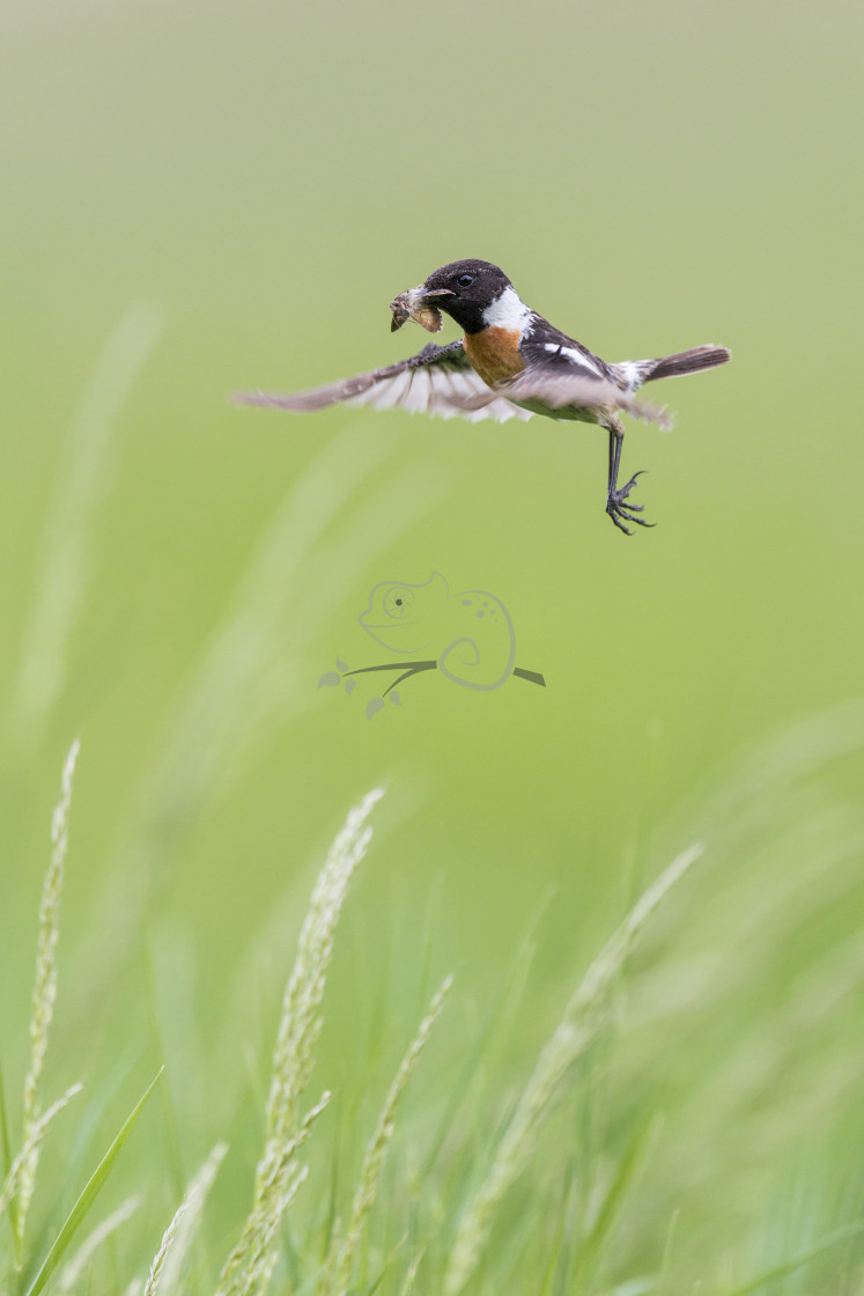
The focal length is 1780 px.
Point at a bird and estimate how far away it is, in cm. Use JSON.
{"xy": [507, 373], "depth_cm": 46.6}
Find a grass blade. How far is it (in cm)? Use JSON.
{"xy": [43, 984], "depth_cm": 42.9}
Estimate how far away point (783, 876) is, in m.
0.641
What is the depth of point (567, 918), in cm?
65.5
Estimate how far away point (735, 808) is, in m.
0.608
